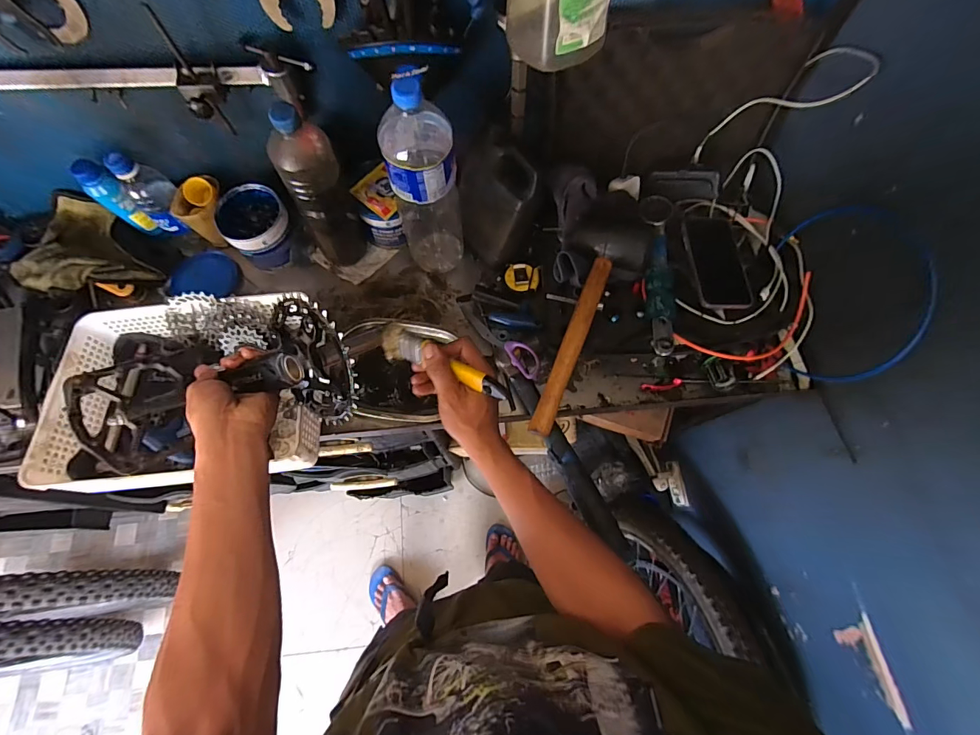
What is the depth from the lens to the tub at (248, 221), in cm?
65.7
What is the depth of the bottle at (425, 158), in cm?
57.4
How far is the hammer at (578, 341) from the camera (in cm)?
58.9
